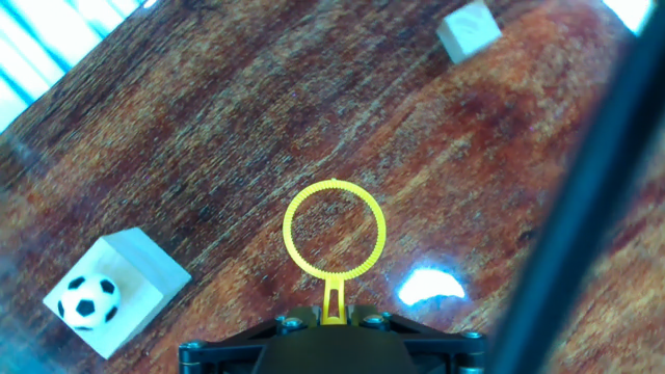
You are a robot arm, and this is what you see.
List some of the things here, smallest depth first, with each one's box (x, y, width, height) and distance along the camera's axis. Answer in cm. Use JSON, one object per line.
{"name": "soccer ball", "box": [57, 273, 64, 57], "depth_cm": 28.6}
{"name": "white block", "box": [43, 228, 148, 131], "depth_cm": 31.7}
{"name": "white block", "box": [436, 0, 66, 63], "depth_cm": 34.0}

